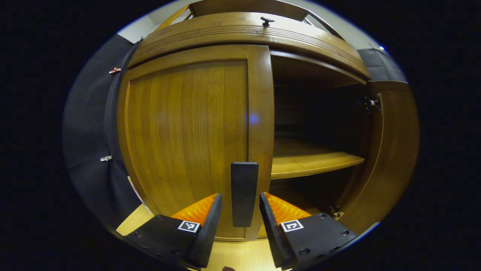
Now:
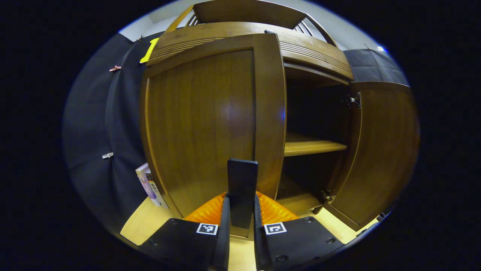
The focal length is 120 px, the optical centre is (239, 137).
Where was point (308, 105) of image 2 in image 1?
[320, 110]
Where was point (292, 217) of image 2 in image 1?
on the gripper
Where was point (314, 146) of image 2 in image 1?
[328, 161]
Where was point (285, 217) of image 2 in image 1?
on the gripper
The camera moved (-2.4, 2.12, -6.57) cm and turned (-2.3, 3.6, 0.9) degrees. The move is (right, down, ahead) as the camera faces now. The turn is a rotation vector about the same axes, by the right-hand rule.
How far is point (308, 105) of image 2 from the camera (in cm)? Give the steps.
Match in image 1: (320, 110)
Lens distortion: too large to triangulate
Estimated depth ≈ 47.5 cm
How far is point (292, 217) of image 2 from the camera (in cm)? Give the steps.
Match in image 1: it moves with the camera, so can't triangulate
Estimated depth ≈ 7.3 cm
